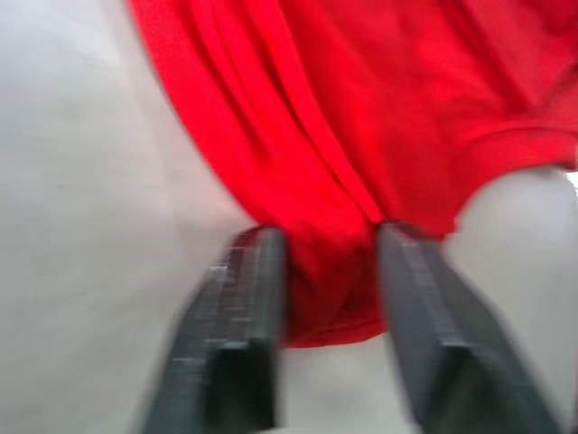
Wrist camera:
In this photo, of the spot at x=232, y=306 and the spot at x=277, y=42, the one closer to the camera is the spot at x=232, y=306.
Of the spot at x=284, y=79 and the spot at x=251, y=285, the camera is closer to the spot at x=251, y=285.
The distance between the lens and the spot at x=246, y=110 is 9.9 cm.
